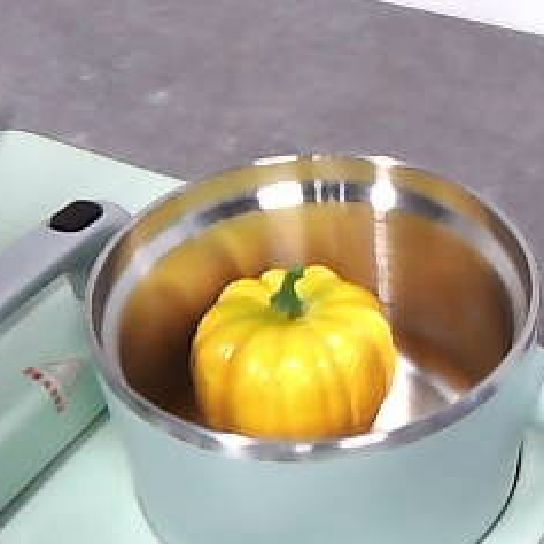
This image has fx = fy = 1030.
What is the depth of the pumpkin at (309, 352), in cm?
39.9
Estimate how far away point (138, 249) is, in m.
0.38
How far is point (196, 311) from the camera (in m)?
0.41
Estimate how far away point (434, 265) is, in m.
0.41
